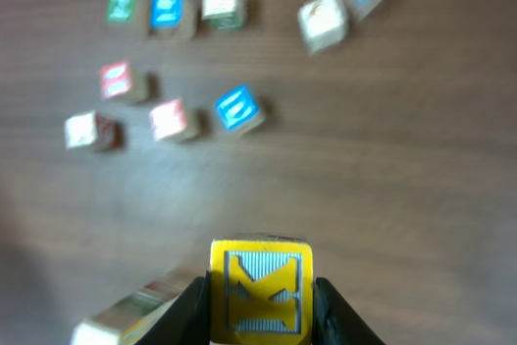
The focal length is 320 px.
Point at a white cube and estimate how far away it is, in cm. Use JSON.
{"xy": [90, 129], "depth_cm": 31.2}
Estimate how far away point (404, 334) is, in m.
0.27
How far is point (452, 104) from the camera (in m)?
0.27
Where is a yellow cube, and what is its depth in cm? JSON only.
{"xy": [262, 264], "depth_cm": 8.8}
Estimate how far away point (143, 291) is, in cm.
27.3
